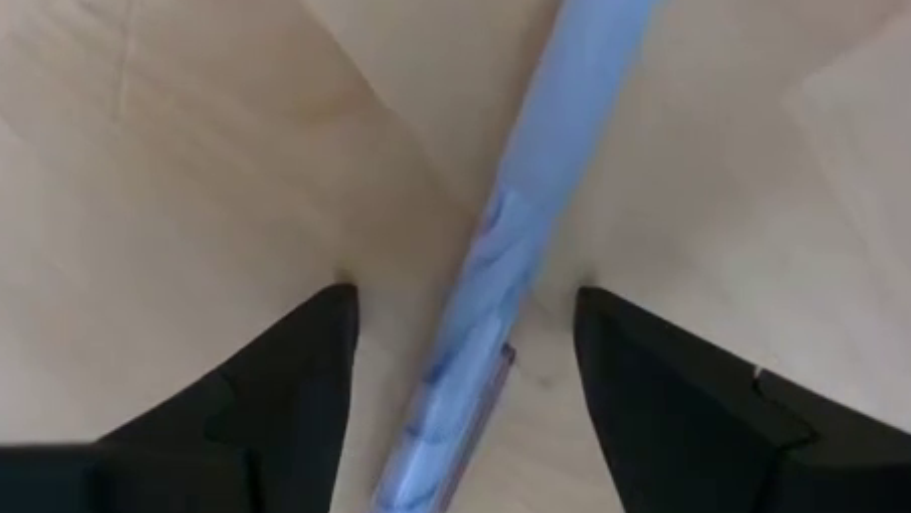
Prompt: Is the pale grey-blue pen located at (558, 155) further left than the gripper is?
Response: No.

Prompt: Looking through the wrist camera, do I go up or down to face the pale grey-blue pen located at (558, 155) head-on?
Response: up

